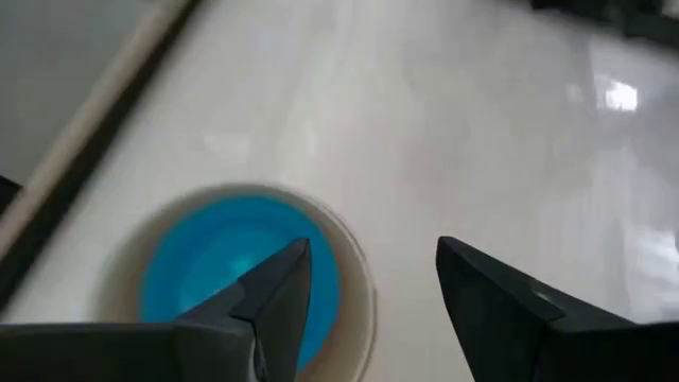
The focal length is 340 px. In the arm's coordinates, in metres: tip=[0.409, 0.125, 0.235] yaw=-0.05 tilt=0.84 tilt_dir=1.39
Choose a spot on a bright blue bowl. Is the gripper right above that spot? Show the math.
Bright blue bowl: pixel (228, 265)
Spot straight below the gripper: (321, 328)
Offset right in the image ~ -0.073 m
Offset up in the image ~ 0.034 m
Image right, in the arm's axes = (cos(yaw), sin(yaw)) = (cos(-0.05), sin(-0.05)) = (0.999, -0.050)
Image up, in the arm's axes = (-sin(yaw), cos(yaw)) = (0.050, 0.999)
Move = offset right * image right + offset up * image up = -0.073 * (0.999, -0.050) + 0.034 * (0.050, 0.999) = (-0.071, 0.038) m
Target = tip + move = (0.409, 0.125) + (-0.071, 0.038) = (0.338, 0.163) m
Distance to move = sqrt((-0.071)**2 + 0.038**2) = 0.081 m
Lined up (within 0.02 m)? 0.081 >= 0.02, so no
